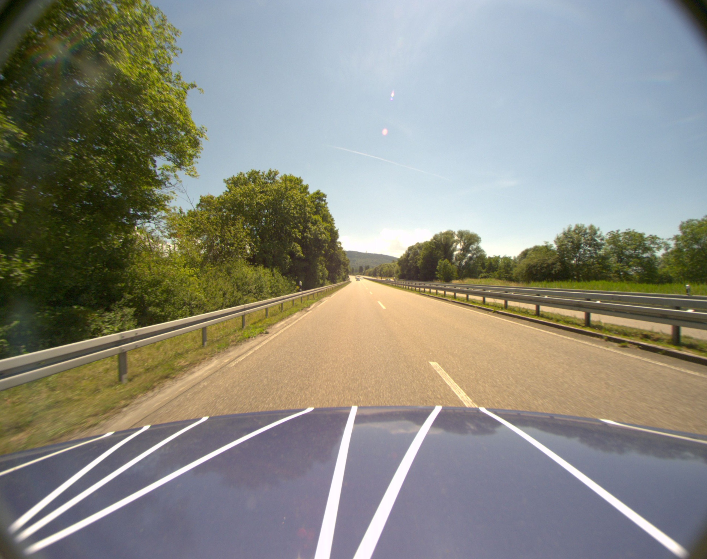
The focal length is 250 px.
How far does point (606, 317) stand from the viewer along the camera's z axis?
20.7ft

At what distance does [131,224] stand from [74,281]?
2.61m

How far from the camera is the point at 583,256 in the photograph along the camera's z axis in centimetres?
3223

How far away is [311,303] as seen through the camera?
1625cm

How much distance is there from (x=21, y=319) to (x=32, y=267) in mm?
1285

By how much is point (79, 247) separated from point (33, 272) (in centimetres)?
80

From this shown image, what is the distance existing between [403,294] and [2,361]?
2275 centimetres

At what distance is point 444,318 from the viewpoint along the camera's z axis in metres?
9.91

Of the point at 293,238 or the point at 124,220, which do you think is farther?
the point at 293,238

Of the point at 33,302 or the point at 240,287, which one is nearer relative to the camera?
the point at 33,302

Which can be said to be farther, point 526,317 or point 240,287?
point 240,287

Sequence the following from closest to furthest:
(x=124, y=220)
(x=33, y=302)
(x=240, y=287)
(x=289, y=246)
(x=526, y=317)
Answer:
(x=33, y=302) → (x=124, y=220) → (x=526, y=317) → (x=240, y=287) → (x=289, y=246)

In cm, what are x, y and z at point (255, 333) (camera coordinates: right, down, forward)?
(-306, 158, 769)

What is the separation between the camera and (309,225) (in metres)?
27.5

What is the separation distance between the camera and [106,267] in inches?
268

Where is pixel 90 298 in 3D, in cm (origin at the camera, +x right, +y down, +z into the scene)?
(-673, 40, 632)

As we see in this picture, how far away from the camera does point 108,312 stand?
6.90 m

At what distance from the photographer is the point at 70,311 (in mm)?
6062

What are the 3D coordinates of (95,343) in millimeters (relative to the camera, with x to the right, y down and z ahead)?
(-6263, 1476, 6004)

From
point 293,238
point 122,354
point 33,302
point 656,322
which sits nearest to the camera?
point 122,354

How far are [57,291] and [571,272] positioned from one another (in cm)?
4310

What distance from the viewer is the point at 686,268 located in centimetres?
3530

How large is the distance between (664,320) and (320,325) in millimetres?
8582
